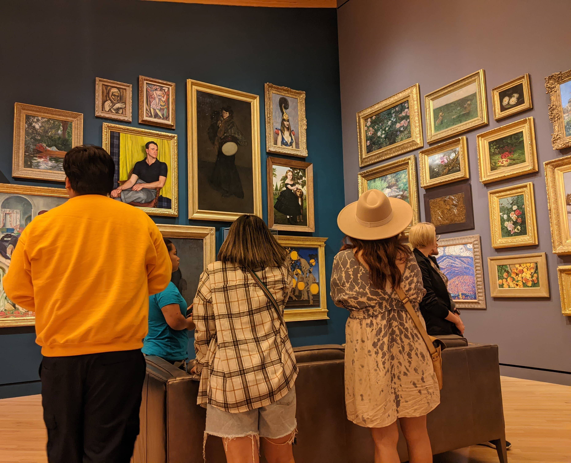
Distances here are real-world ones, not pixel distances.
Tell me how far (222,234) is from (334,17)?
5.56 metres

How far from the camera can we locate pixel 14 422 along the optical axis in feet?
15.8

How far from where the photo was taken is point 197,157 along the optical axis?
25.3ft

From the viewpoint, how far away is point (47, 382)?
6.40 ft

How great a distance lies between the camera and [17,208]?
6.30 meters

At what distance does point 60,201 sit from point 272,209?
11.6ft

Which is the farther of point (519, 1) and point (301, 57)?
point (301, 57)

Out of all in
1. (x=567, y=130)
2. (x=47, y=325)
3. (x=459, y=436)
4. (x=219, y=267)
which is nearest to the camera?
(x=47, y=325)

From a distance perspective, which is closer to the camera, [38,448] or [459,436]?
[459,436]

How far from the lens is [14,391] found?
604 cm

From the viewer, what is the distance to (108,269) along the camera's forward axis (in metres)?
2.07

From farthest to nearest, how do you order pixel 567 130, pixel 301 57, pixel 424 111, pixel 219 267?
pixel 301 57 → pixel 424 111 → pixel 567 130 → pixel 219 267

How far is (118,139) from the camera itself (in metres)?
7.14

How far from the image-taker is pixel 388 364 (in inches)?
100

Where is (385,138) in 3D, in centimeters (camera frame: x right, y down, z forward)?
(189, -176, 846)

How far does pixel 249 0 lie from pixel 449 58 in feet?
13.0

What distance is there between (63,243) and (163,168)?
18.4 ft

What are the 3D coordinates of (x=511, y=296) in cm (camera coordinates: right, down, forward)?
(320, 91, 633)

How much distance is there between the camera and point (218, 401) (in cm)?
215

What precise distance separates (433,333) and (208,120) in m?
5.71

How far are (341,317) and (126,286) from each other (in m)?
7.27

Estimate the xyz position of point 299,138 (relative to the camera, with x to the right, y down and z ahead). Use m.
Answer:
(0.29, -1.85, 8.88)

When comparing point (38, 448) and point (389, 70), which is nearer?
point (38, 448)
